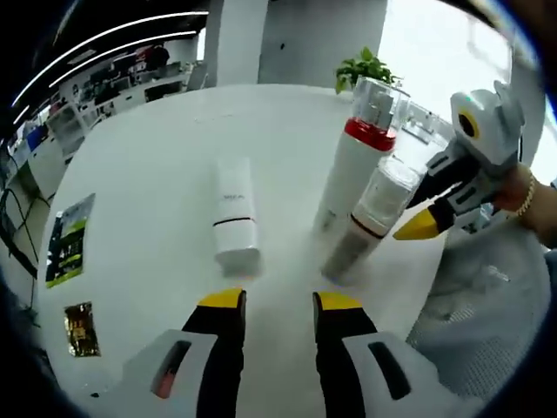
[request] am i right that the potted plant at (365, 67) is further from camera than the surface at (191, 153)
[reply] yes
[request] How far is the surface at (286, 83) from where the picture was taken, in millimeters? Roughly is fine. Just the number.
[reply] 2754
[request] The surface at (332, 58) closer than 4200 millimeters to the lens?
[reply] yes
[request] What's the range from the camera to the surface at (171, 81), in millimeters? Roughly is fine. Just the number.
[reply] 1598
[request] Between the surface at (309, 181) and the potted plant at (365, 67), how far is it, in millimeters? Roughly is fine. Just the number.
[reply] 916
